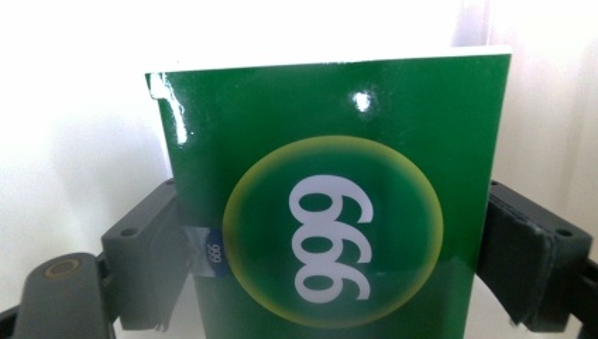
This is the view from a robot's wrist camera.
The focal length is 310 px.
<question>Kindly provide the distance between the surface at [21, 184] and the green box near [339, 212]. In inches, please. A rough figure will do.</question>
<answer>8 inches or so.</answer>
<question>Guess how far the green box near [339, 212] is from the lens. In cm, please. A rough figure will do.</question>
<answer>I'd estimate 7 centimeters.</answer>
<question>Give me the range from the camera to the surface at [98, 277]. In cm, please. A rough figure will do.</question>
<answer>Close to 6 centimeters.</answer>
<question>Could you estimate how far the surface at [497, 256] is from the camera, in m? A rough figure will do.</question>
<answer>Looks like 0.07 meters.</answer>
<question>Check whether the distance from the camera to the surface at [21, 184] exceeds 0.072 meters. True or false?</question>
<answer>true</answer>
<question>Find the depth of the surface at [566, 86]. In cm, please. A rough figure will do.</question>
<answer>Close to 14 centimeters.</answer>
